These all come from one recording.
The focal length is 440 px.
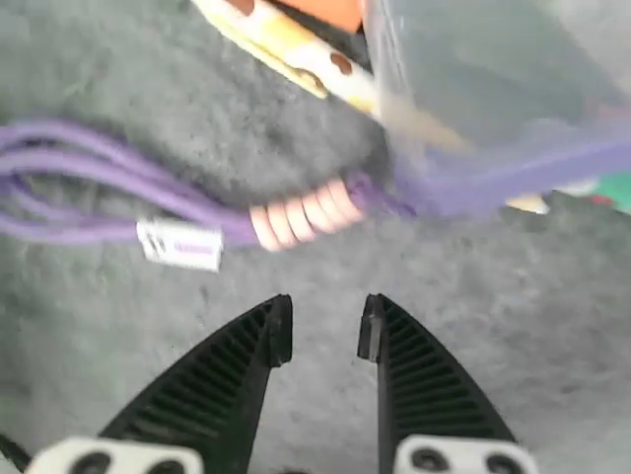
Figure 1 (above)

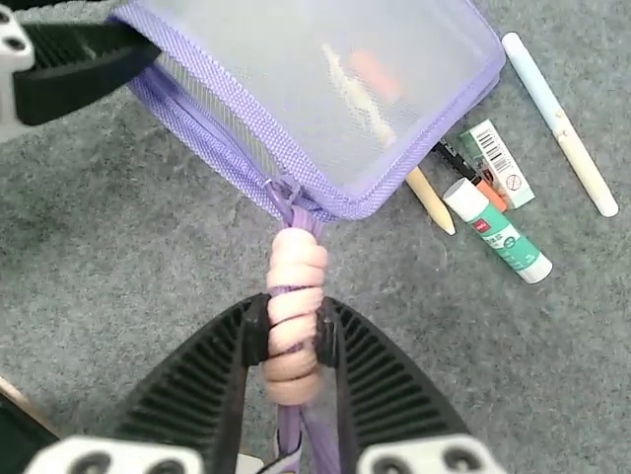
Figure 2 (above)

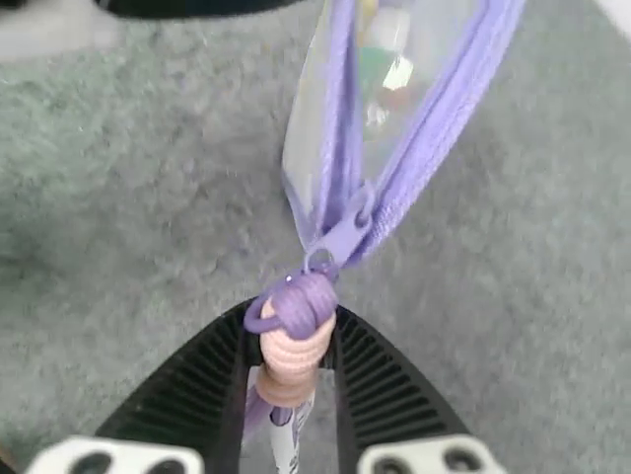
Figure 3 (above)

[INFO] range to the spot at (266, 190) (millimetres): 300
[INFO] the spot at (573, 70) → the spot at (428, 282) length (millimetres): 226
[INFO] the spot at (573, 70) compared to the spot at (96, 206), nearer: spot at (96, 206)
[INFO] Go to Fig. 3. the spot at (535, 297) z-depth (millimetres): 337
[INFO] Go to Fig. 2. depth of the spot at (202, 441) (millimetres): 79
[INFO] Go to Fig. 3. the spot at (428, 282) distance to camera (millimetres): 319
